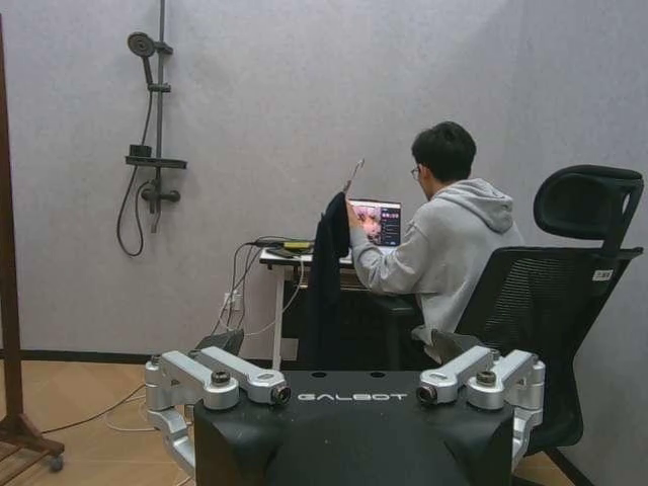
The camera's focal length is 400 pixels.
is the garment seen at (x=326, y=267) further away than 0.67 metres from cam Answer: yes
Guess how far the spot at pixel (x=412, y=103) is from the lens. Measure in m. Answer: Estimated at 2.12 metres.
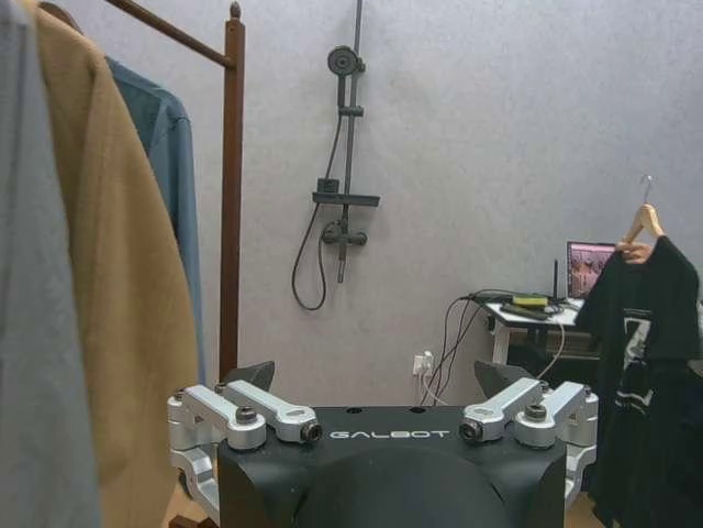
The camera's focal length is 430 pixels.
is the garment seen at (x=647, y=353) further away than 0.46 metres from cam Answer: yes
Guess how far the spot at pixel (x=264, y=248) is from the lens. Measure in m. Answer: Estimated at 1.96 metres.
